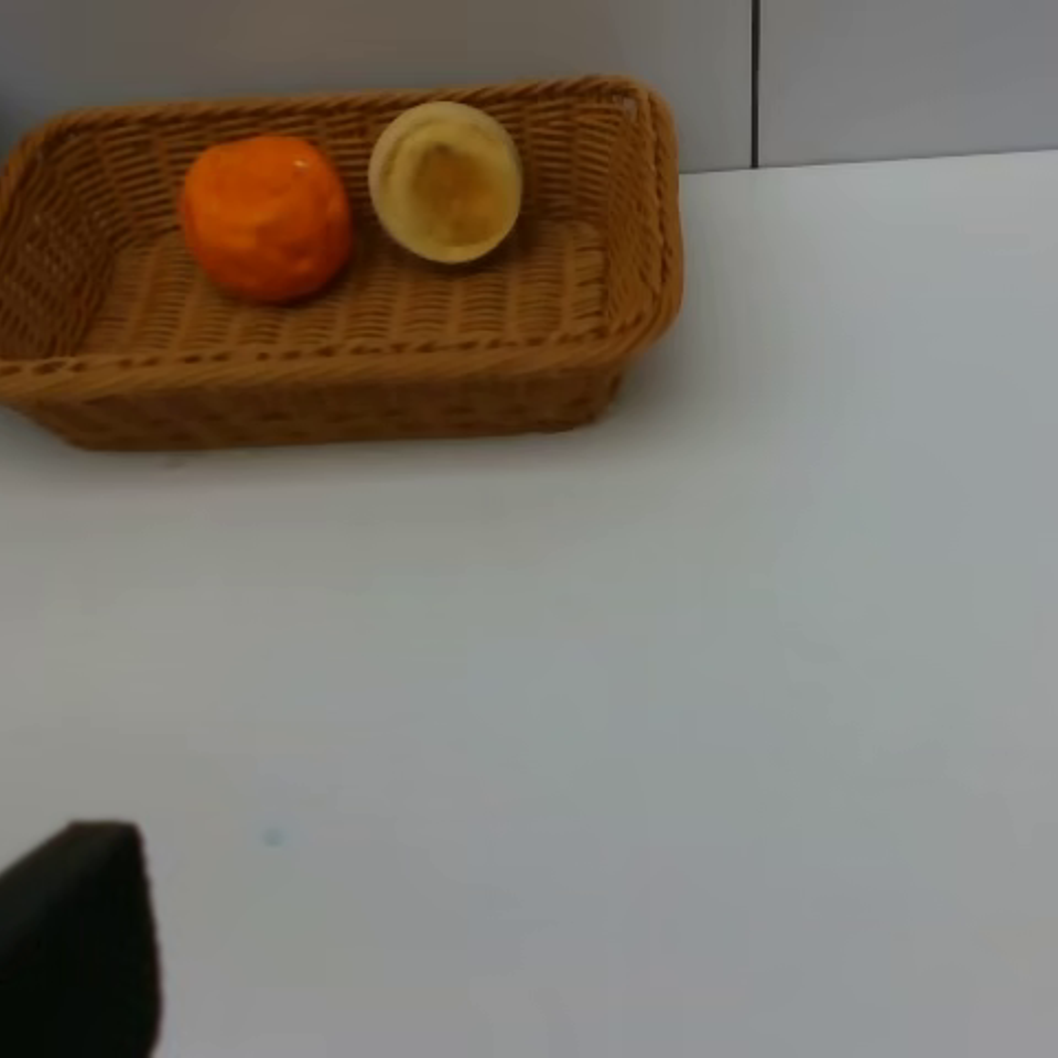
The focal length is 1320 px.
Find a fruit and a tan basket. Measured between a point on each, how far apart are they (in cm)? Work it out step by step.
Fruit: pixel (267, 225), depth ≈ 54.7 cm
Tan basket: pixel (71, 314), depth ≈ 58.0 cm
Offset in the image plane ≈ 9.8 cm
Depth offset = 58.0 - 54.7 = 3.3 cm
Total distance = √(offset in the image plane² + depth offset²) = √(9.8² + 3.3²) = 10.3 cm
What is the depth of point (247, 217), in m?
0.544
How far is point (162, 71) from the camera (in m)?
0.615
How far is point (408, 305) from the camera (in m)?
0.586
